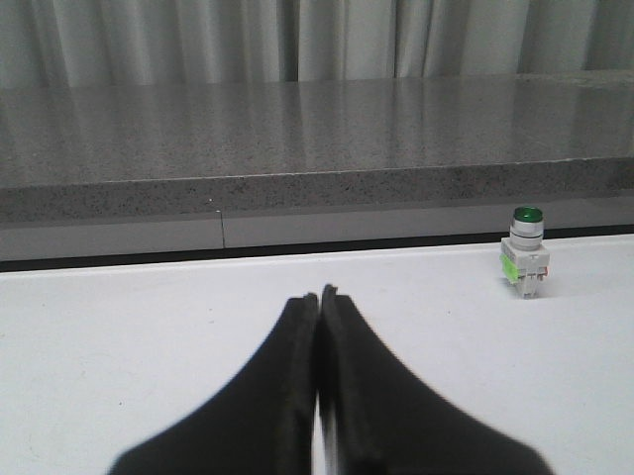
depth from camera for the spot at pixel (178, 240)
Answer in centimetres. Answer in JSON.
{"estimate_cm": 53.2}

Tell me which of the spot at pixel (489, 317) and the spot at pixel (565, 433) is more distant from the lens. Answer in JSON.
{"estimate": "spot at pixel (489, 317)"}

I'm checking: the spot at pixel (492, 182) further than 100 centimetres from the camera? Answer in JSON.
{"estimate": false}

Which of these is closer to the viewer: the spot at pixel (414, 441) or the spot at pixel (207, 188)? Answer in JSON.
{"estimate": "spot at pixel (414, 441)"}

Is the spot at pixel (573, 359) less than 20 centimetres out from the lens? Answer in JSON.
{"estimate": false}

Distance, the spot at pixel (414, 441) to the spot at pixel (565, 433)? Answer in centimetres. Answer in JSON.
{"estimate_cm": 30.9}

